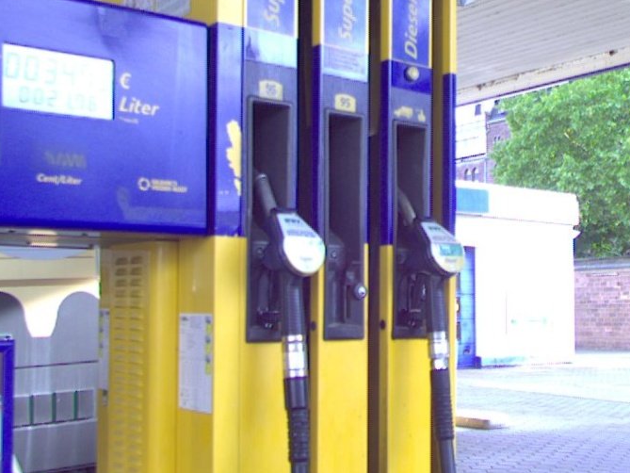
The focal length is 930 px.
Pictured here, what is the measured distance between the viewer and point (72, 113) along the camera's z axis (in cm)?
161

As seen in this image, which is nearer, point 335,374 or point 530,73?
point 335,374

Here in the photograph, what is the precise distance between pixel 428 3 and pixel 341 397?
8.82 meters

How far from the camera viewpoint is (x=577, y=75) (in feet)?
42.4

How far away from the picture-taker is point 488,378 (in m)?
19.9

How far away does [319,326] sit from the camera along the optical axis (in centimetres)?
2037

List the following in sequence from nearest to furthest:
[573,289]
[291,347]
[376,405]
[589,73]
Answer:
1. [376,405]
2. [589,73]
3. [291,347]
4. [573,289]

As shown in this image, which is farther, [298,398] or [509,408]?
[298,398]

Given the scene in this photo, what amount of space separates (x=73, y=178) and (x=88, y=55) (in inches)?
8.2

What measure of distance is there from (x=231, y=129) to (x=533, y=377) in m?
19.8

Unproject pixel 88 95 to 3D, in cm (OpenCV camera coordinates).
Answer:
(-31, -19, 133)

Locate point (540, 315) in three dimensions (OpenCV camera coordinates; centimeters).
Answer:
(599, 200, 2429)

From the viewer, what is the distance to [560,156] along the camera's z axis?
3876 cm

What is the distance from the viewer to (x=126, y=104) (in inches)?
53.7

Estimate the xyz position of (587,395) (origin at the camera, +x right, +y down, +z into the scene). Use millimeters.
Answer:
(4771, 2662, 15911)

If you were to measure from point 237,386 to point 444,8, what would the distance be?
16.8 metres

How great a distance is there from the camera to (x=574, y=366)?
23252mm

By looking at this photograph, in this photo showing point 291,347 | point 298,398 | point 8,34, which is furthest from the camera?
point 291,347

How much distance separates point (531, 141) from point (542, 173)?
6.58 ft

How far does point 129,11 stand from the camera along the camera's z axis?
1380mm

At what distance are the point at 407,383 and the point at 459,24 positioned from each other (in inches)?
353

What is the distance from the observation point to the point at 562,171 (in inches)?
1447

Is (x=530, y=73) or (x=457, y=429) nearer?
(x=457, y=429)
